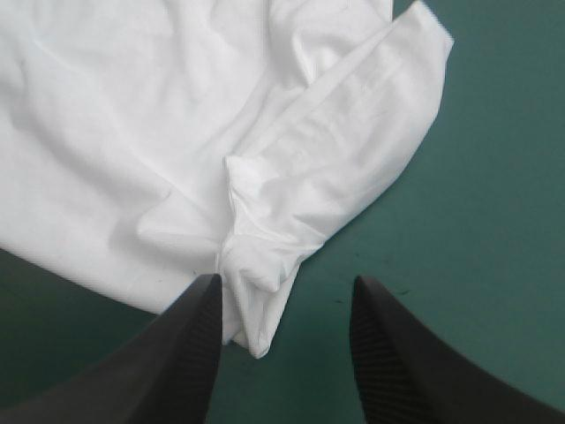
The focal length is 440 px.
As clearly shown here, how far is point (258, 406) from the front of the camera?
0.286m

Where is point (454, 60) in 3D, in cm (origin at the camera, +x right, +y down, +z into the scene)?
(13.1, -9.9, 33.3)

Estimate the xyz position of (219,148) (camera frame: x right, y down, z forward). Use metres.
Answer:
(-0.046, -0.032, 0.323)

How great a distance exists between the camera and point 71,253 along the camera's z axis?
0.315 metres

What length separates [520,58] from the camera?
1.082 ft

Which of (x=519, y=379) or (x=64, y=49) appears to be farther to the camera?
(x=64, y=49)

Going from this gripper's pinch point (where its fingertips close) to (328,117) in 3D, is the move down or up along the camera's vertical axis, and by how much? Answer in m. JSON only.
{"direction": "up", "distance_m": 0.087}

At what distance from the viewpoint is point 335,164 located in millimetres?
307

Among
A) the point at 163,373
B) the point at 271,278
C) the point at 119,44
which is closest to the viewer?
the point at 163,373

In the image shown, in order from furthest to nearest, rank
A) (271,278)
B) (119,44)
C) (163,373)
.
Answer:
(119,44) > (271,278) > (163,373)

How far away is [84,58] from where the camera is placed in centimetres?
35.2

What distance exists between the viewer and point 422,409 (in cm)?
6.7

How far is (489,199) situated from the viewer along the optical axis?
0.308 m

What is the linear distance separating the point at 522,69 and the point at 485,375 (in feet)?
1.036

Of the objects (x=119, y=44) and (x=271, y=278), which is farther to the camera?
(x=119, y=44)

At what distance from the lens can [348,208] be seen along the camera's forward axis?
302mm

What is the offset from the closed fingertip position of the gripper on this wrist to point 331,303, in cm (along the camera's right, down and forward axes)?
(3.3, 4.4, 17.6)

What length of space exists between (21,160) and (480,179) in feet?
1.118

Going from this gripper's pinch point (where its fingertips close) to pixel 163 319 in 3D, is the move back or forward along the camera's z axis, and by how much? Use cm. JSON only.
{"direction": "back", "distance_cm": 3.0}

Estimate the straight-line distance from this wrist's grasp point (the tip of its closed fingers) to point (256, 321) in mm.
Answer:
168

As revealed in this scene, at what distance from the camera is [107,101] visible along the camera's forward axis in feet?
1.118

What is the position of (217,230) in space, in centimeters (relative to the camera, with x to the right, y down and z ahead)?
(-4.5, 2.8, 30.4)

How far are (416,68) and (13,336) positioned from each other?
34.0 cm

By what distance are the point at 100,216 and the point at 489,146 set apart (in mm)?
287

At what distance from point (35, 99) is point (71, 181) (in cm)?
7.4

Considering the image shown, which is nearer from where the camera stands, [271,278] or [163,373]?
[163,373]

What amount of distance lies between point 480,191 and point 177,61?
0.248m
